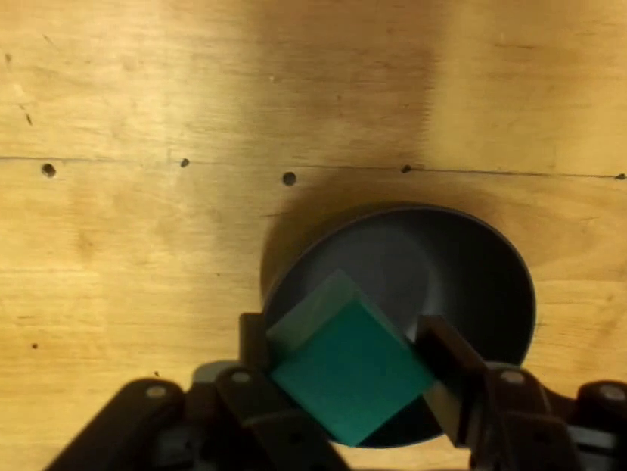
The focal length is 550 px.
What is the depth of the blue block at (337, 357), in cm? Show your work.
Physical size ≈ 4.1 cm
Edges: (293, 308), (392, 418)
Apparent size = √((392 − 293)² + (418 − 308)²) = 148 px
Depth = focal length × physical size ÷ apparent size = 550 × 4.1 ÷ 148 = 15.2 cm
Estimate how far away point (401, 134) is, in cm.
35.8
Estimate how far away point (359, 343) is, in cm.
14.5
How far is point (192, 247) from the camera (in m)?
0.387
